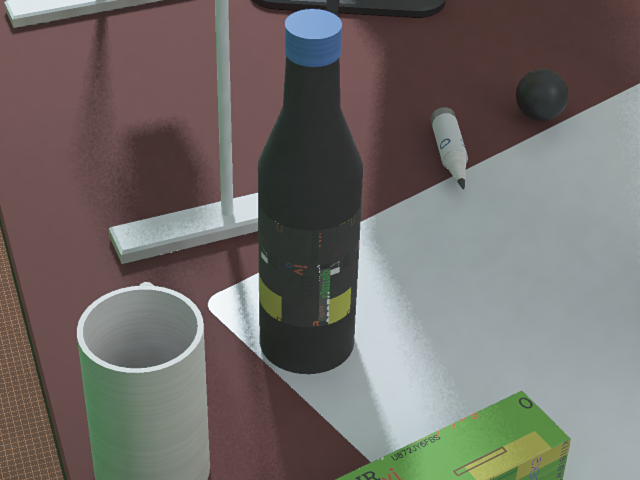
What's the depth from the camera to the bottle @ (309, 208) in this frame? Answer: 77.5 cm
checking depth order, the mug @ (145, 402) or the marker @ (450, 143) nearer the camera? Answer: The mug
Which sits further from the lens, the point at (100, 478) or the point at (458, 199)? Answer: The point at (458, 199)
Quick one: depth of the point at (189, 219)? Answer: 95.3 cm
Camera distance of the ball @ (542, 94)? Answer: 104.3 cm
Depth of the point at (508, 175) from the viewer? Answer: 101.8 cm
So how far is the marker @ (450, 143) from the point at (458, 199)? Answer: 4.6 cm
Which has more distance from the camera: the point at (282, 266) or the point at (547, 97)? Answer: The point at (547, 97)
